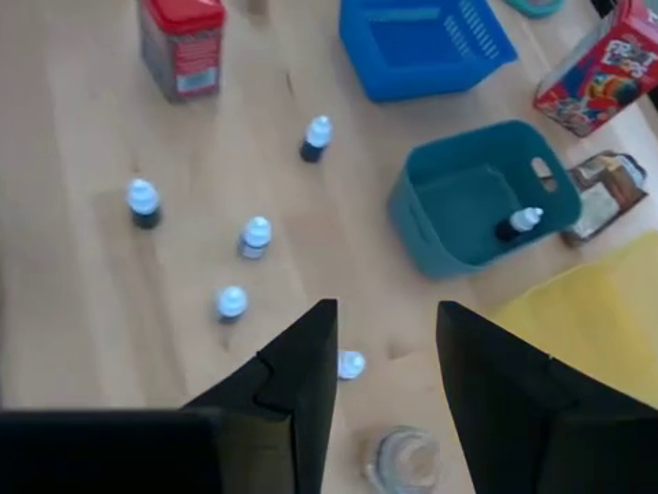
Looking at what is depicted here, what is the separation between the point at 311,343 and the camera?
0.080 metres

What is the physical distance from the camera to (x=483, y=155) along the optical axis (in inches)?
16.03

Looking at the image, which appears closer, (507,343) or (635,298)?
(507,343)

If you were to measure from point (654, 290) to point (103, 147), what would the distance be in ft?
1.573

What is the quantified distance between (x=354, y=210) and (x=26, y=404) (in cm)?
25.4

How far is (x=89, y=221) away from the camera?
1.019 feet

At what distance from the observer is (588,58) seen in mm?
415

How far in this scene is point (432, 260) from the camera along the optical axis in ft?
1.091

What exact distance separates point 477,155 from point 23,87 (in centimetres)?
36.8

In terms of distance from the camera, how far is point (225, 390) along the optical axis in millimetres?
64

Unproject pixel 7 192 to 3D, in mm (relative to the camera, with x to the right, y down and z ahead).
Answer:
(-213, -36, 303)

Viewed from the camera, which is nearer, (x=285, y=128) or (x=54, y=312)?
(x=54, y=312)

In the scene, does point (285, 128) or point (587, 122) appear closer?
point (285, 128)

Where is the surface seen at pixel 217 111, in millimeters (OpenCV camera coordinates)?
(-91, -111, 369)

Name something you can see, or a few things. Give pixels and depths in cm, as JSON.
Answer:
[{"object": "small jar", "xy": [406, 460], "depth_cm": 25.1}, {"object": "red carton", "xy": [606, 67], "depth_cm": 41.5}]

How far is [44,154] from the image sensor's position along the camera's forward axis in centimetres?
31.9

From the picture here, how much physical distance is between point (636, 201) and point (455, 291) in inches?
9.71

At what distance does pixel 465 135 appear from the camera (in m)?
0.359
